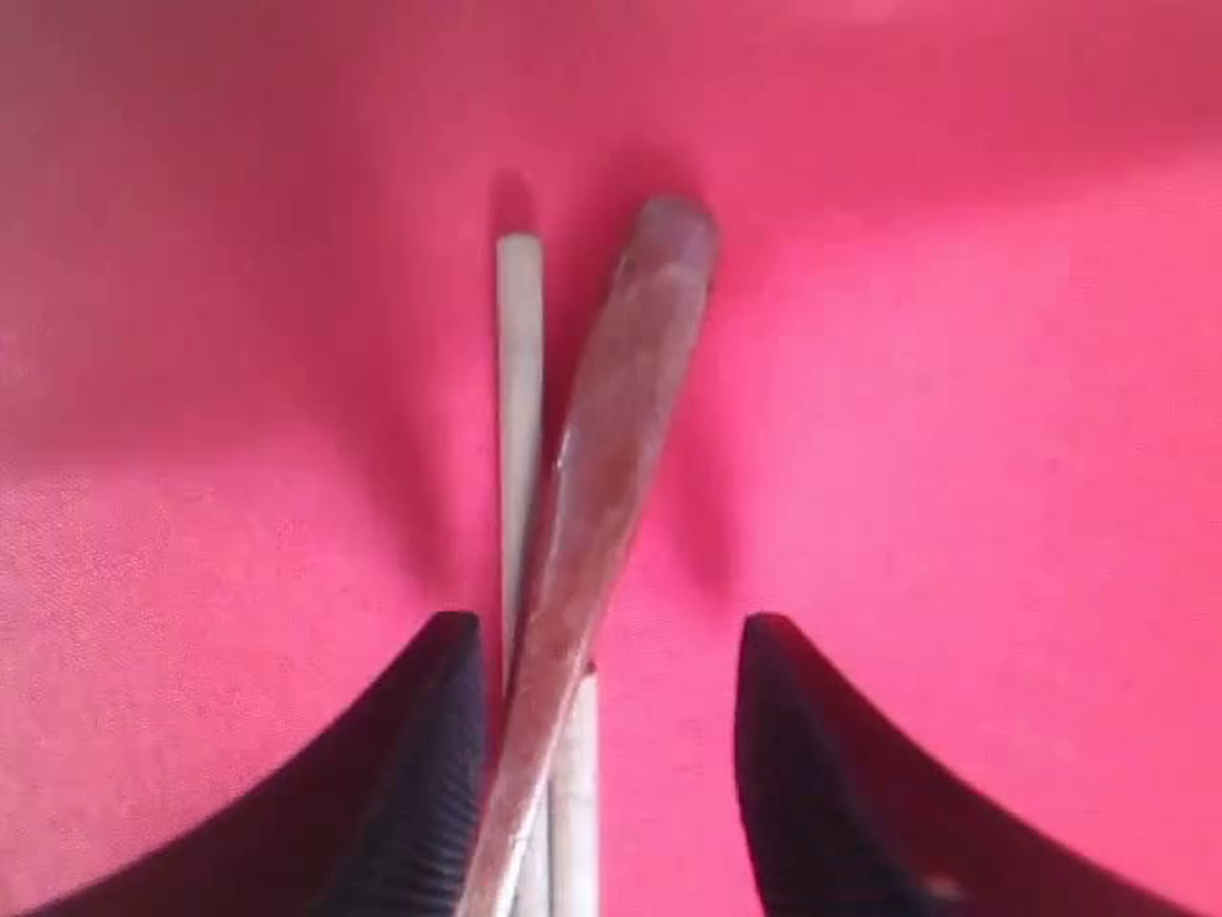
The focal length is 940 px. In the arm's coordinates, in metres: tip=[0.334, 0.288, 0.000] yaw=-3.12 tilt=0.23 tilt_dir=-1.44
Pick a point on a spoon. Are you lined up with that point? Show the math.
Spoon: at (583, 554)
Going straight down, the gripper lands at: (604, 647)
Gap right in the picture ≈ -0.004 m
Gap up in the picture ≈ 0.013 m
Picture right, in the arm's axes = (cos(yaw), sin(yaw)) = (cos(-3.12), sin(-3.12)) = (-1.000, -0.022)
Picture up, in the arm's axes = (-sin(yaw), cos(yaw)) = (0.022, -1.000)
Move = gap right * picture right + gap up * picture up = -0.004 * (-1.000, -0.022) + 0.013 * (0.022, -1.000) = (0.004, -0.013) m
New position = tip + move = (0.334, 0.288) + (0.004, -0.013) = (0.338, 0.275) m
Distance to move = sqrt(0.004^2 + (-0.013)^2) = 0.014 m
Lined up (within 0.02 m)? 0.014 < 0.02, so yes
